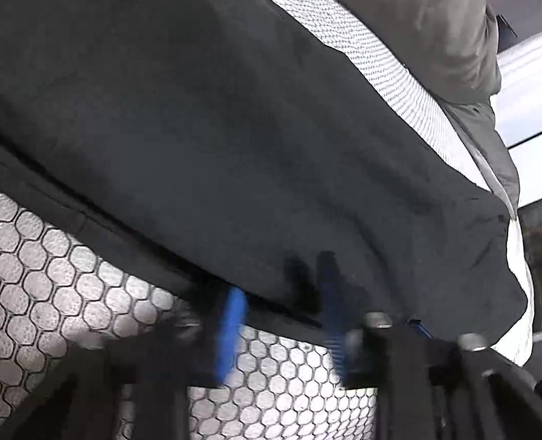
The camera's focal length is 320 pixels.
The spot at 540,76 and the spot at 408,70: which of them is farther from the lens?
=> spot at 540,76
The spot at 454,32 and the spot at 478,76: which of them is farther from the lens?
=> spot at 478,76
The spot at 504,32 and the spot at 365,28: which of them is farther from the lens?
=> spot at 504,32
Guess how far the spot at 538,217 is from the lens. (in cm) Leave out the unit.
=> 174.4
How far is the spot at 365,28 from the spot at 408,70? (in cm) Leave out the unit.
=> 13.7
